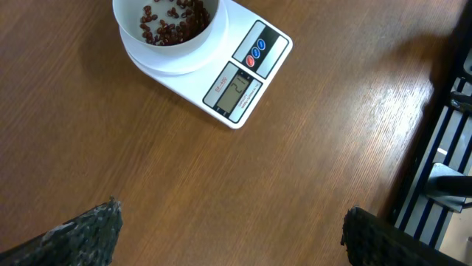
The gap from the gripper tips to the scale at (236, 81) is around 25.0 cm.
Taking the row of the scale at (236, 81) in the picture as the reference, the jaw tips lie below it.
